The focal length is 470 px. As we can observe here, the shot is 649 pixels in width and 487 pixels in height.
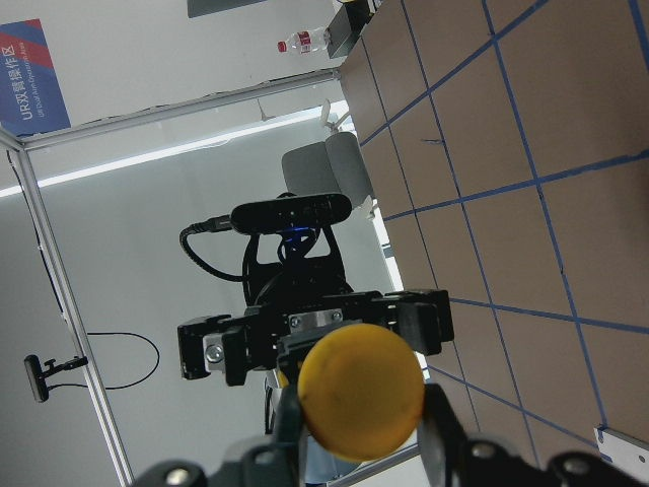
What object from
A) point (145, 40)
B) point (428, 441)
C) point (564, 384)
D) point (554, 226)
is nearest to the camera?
point (428, 441)

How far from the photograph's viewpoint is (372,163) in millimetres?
1396

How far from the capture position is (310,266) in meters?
0.33

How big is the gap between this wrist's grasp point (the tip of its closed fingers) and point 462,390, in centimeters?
124.9

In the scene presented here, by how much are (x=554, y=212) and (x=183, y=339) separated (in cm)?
65.8

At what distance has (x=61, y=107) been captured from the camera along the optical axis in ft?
7.50

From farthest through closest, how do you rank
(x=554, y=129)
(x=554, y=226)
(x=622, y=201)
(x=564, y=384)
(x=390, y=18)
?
(x=390, y=18) → (x=564, y=384) → (x=554, y=226) → (x=554, y=129) → (x=622, y=201)

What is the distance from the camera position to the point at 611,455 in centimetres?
78.8

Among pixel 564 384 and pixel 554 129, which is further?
pixel 564 384

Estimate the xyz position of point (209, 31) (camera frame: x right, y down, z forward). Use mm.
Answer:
(-605, -1091, 2430)

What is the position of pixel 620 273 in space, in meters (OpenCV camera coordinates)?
(0.417, 0.042, 0.668)

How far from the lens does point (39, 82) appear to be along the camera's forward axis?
7.407ft

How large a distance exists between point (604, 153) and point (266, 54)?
217.7 centimetres

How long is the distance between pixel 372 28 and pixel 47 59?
1883mm

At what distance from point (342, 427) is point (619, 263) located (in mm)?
664

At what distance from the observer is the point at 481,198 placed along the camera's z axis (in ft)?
3.07

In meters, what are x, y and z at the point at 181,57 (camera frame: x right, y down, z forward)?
(-0.743, -0.950, 2.405)

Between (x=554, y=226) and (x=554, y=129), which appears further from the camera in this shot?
(x=554, y=226)

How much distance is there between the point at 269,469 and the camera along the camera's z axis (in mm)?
108

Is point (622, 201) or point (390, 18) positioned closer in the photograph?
point (622, 201)

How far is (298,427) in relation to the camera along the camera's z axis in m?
0.13

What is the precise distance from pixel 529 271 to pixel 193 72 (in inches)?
82.64

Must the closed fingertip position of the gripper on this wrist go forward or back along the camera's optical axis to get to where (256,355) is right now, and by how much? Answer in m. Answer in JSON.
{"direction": "forward", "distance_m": 0.084}

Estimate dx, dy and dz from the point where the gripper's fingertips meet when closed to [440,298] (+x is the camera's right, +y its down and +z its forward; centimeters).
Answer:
(5.2, -2.7, 10.3)

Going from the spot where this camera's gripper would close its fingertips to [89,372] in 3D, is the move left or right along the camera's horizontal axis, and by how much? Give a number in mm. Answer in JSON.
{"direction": "left", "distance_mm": 653}

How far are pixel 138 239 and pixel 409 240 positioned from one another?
1592mm

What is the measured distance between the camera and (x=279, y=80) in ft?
4.58
